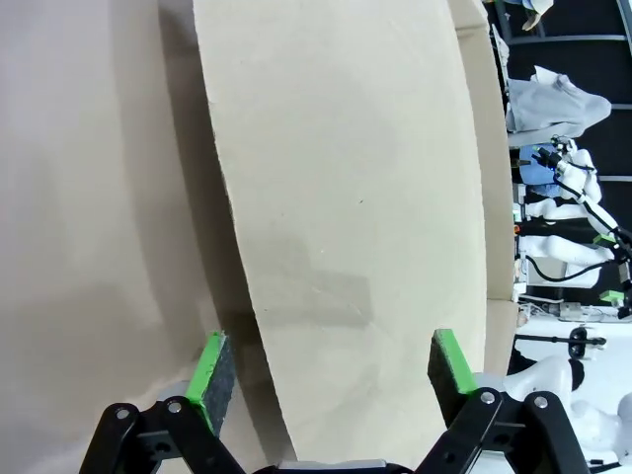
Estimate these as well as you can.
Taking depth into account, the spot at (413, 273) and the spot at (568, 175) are 192.1 centimetres apart.
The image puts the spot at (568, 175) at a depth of 154.3 centimetres.
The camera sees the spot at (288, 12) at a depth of 12.8 centimetres.
